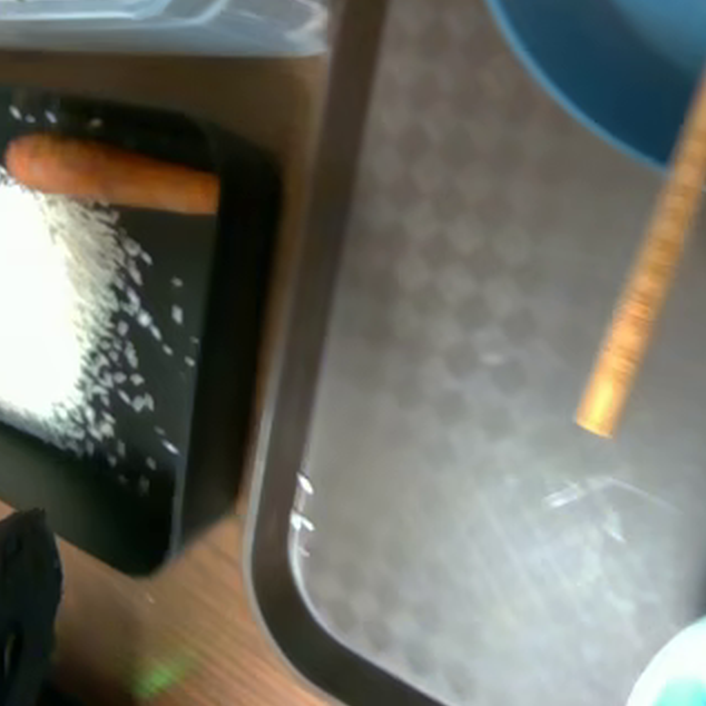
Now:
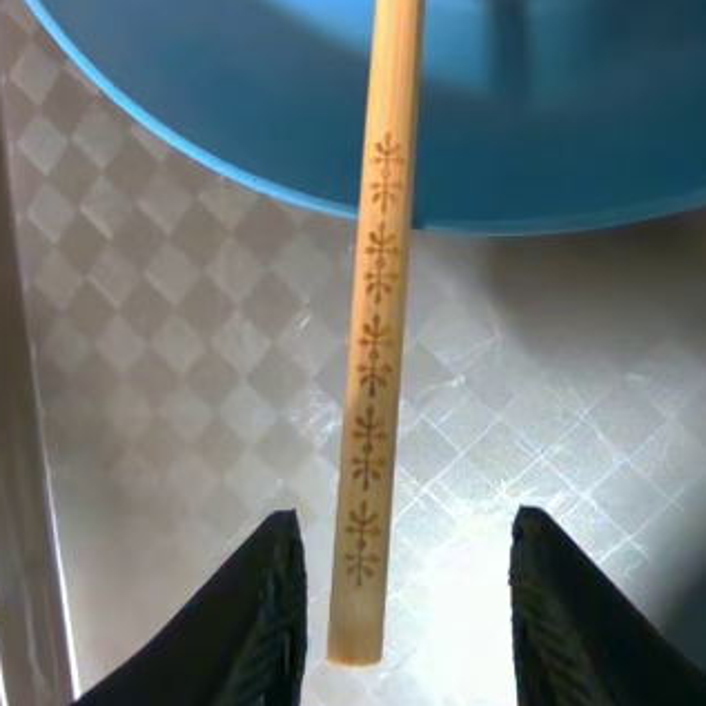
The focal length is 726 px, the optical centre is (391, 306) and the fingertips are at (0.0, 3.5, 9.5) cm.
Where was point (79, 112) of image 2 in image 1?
[441, 49]
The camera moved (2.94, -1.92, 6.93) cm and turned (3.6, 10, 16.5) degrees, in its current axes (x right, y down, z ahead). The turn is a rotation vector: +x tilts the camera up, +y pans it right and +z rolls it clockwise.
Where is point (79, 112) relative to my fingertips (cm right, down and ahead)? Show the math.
Match in image 1: (441, 49)
Lens distortion: small
Without the rotation = (441, 49) rotated by (-3.6, -10, -16.5) degrees = (248, 111)
Shift in x = 248 - 79 = 169 px
Pixels from centre = 248 - 391 = -143 px
Depth = (focal length × move right - pixels from centre × move ahead) / shift = (726 × 2.94 - (-143) × 6.93) / 169 = (2134.44 - (-990.99)) / 169 = 3125.43 / 169 = 18.5 cm
Right of the camera = (x - centre x) × depth / focal length = (79 - 391) × 18.5 / 726 = -8.0 cm
Down from the camera = (y - centre y) × depth / focal length = (112 - 306) × 18.5 / 726 = -4.9 cm
From the fingertips = (right, down, depth) - fingertips = (-8.0, -4.9, 18.5) - (0.0, 3.5, 9.5) = (-8.0, -8.4, 9.0) cm
Would closing now pinch that exact spot? no
